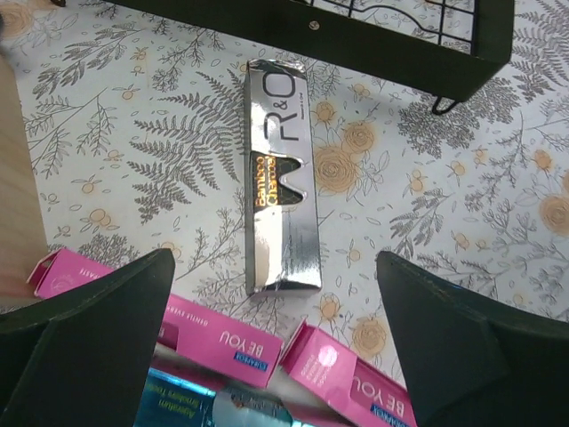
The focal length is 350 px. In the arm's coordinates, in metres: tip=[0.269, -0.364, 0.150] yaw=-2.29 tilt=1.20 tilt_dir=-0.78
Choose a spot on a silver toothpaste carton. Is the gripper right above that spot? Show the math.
Silver toothpaste carton: at (281, 218)
Where the gripper would land: (255, 284)
Offset right in the image ≈ 0.017 m
Offset up in the image ≈ 0.046 m
Image right, in the arm's axes = (cos(yaw), sin(yaw)) = (cos(-2.29), sin(-2.29)) = (-0.659, -0.752)
Image up, in the arm's axes = (-sin(yaw), cos(yaw)) = (0.752, -0.659)
Move = offset right × image right + offset up × image up = 0.017 × (-0.659, -0.752) + 0.046 × (0.752, -0.659) = (0.023, -0.043) m
Goal = tip + move = (0.269, -0.364) + (0.023, -0.043) = (0.292, -0.407) m
Length of the move = √(0.023² + (-0.043)²) = 0.049 m
Lined up (within 0.02 m)? 0.049 ≥ 0.02, so no
